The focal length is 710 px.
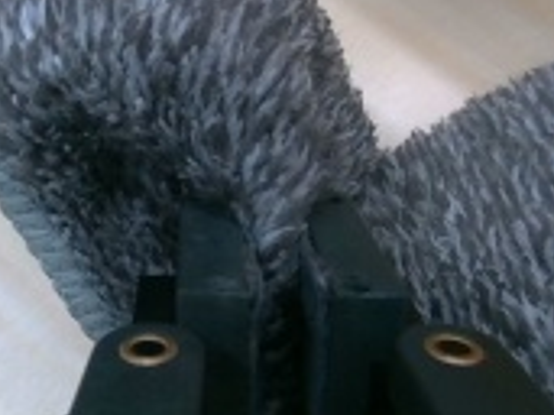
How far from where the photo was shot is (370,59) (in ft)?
0.575

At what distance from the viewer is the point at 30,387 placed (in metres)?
0.146

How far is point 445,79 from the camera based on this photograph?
0.173 metres

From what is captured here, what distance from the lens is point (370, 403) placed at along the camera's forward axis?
77 mm

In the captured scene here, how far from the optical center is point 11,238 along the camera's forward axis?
15.9 centimetres

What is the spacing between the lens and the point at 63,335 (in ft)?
0.494

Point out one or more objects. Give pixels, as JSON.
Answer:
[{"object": "grey shaggy cloth", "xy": [163, 108]}]

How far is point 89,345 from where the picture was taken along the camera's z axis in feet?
0.491
